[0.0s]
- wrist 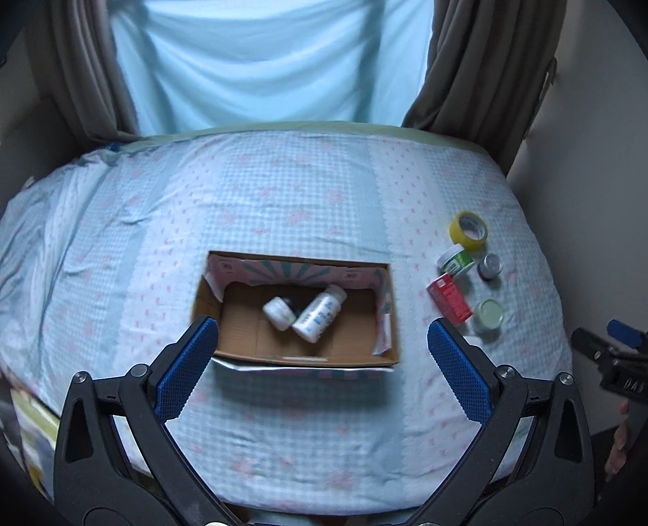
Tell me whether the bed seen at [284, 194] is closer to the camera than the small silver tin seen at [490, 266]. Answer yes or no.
no

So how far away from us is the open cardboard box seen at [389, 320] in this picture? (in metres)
Along the camera's viewing axis, the open cardboard box seen at [389, 320] is 0.356 m out.

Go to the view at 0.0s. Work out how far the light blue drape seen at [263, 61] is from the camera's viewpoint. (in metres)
The light blue drape seen at [263, 61] sits 0.721 m from the camera.

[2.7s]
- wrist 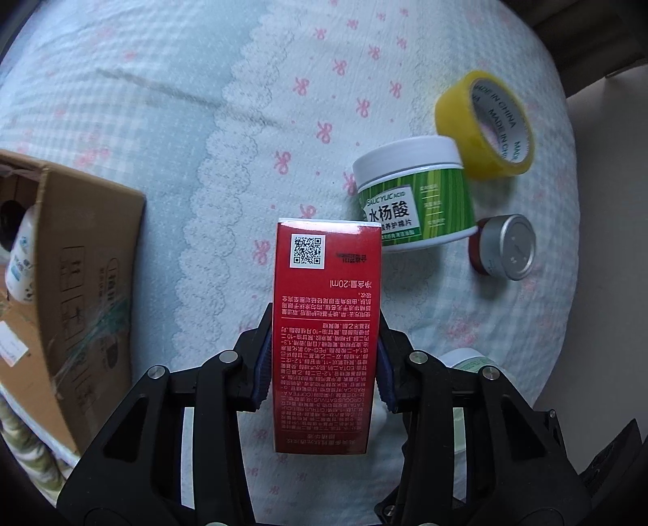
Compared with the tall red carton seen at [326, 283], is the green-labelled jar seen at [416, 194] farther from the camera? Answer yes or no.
yes

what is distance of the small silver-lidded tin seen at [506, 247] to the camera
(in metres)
The small silver-lidded tin seen at [506, 247] appears at a camera distance of 0.147 m.

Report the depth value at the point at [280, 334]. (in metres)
The distance between the lens and the point at [280, 334] is 0.084 m.

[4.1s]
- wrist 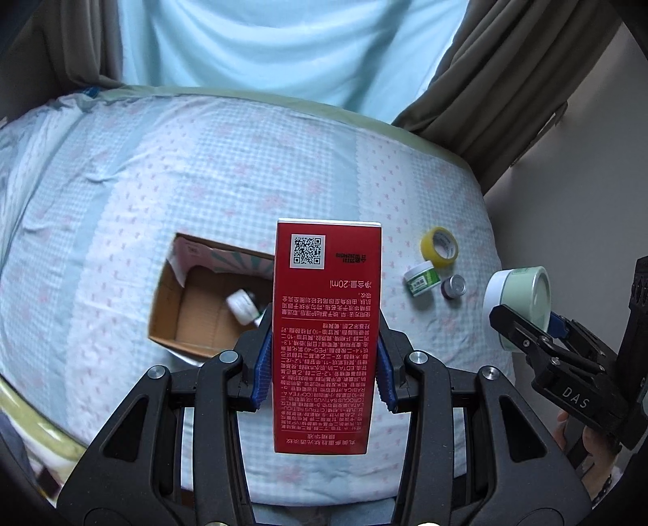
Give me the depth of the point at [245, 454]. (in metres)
The range from the camera to the point at [245, 454] is 0.294 m.

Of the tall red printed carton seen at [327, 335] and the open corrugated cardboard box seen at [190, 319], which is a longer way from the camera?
From the camera's viewpoint, the farther of the tall red printed carton seen at [327, 335] and the open corrugated cardboard box seen at [190, 319] is the open corrugated cardboard box.

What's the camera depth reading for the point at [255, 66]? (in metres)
Judging by eye, the point at [255, 66] is 0.735 m from the camera.

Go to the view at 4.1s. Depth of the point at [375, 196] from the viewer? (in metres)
Relative to the camera, the point at [375, 196] sits at a depth of 0.590 m.

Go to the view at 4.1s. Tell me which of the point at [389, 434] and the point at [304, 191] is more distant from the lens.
Out of the point at [389, 434] and the point at [304, 191], the one further from the camera is the point at [304, 191].

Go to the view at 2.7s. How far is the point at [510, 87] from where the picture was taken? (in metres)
The point at [510, 87] is at a depth of 0.184 m.

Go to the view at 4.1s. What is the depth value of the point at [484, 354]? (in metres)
The distance from the camera to the point at [484, 354] is 0.489 m.

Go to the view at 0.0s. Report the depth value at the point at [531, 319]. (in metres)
The point at [531, 319] is at a depth of 0.416 m.

